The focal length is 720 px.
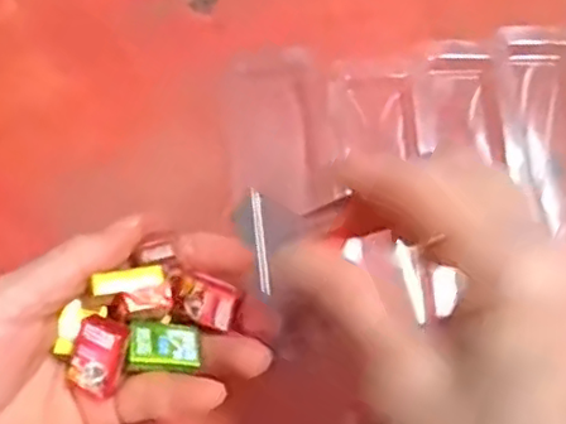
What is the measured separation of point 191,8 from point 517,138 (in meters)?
0.16

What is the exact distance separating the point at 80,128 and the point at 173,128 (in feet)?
0.14

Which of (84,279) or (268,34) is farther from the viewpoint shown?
(268,34)

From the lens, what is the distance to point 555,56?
336 mm

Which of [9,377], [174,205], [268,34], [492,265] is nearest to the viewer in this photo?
[492,265]

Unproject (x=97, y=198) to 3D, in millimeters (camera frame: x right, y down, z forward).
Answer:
(-81, -6, 315)

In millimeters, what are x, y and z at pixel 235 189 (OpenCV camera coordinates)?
(-21, -10, 314)

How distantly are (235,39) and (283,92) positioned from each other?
0.04 m

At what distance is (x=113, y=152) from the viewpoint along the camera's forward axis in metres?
0.32

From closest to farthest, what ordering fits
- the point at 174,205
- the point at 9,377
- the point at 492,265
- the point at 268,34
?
1. the point at 492,265
2. the point at 9,377
3. the point at 174,205
4. the point at 268,34

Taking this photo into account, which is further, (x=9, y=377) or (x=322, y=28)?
(x=322, y=28)

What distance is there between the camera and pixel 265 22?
13.57 inches

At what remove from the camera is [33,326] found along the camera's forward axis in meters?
0.24

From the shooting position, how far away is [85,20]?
0.34m

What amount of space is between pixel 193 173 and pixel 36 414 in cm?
12.0

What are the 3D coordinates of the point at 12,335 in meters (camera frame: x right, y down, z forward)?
(-0.089, 0.040, 0.237)

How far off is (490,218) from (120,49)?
0.22 metres

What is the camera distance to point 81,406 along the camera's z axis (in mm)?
255

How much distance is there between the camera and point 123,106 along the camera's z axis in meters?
0.33

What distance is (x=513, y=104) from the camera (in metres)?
0.33

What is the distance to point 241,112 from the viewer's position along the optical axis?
328 millimetres

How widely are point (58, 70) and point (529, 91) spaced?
0.22 meters

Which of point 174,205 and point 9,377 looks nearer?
point 9,377
